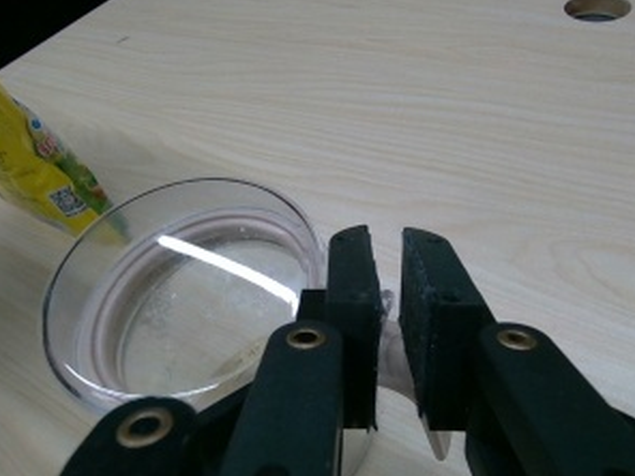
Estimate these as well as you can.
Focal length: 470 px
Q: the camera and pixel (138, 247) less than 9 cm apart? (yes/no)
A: no
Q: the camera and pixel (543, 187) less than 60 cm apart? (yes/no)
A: yes
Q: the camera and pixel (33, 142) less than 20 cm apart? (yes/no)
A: no
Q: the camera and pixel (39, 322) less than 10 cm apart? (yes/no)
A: no
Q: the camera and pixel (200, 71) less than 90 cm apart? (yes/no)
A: yes
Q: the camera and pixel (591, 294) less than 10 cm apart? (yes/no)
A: no
